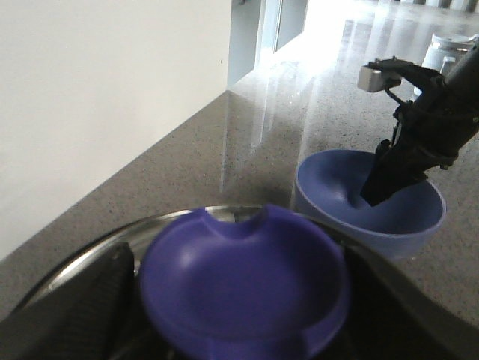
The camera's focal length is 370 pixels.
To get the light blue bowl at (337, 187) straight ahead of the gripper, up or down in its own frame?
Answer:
down
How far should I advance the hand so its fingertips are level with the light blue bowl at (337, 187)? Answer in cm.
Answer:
31.6 cm
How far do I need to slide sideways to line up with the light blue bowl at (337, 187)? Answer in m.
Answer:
0.125 m to the right
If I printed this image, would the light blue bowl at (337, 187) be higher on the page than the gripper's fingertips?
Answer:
yes
